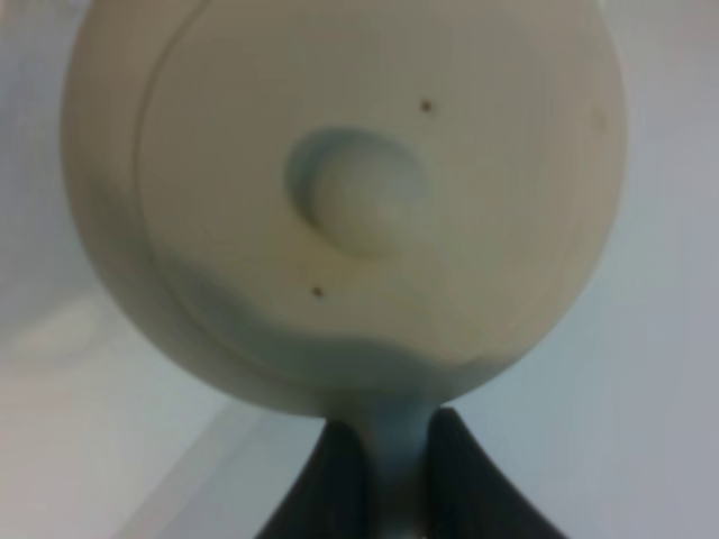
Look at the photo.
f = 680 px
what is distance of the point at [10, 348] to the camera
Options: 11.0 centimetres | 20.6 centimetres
20.6 centimetres
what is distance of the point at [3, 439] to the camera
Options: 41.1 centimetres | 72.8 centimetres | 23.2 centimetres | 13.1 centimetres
23.2 centimetres
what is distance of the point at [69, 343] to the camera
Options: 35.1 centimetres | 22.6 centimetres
22.6 centimetres
